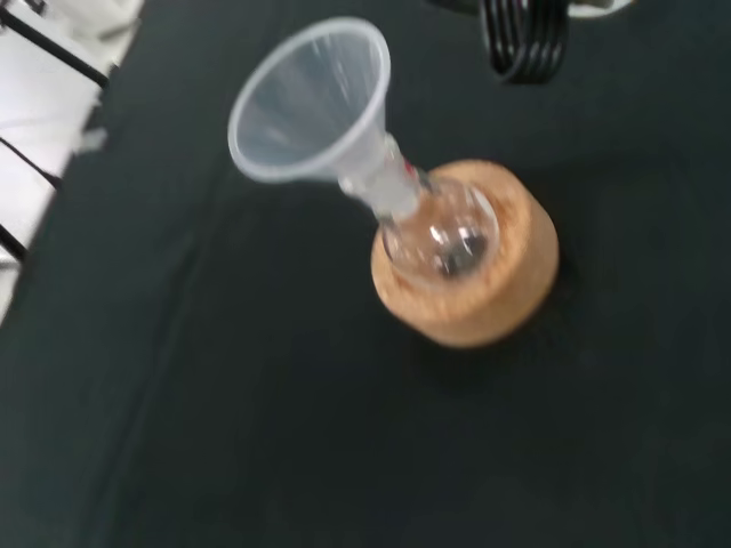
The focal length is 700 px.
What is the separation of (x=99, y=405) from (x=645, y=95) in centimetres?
37.2

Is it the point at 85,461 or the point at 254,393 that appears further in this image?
the point at 85,461

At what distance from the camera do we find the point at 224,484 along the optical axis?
36.4cm

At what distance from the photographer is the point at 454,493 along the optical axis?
0.938 feet

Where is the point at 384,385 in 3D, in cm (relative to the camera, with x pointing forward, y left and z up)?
(33.0, -0.7, -5.2)

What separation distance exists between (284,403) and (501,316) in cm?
13.1

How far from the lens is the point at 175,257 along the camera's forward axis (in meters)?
0.483

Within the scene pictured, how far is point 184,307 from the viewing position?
0.451 meters

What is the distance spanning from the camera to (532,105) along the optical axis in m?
0.348

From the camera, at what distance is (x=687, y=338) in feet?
0.845

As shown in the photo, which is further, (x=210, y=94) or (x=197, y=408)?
(x=210, y=94)

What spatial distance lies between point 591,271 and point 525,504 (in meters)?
0.098

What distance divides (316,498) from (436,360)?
0.280ft

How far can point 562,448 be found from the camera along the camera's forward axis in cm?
26.8

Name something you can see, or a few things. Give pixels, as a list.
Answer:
- funnel (308, 103)

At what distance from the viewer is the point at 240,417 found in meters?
0.378

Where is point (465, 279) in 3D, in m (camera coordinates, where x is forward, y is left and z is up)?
(0.292, -0.040, -0.002)

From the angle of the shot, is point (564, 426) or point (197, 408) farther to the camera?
point (197, 408)
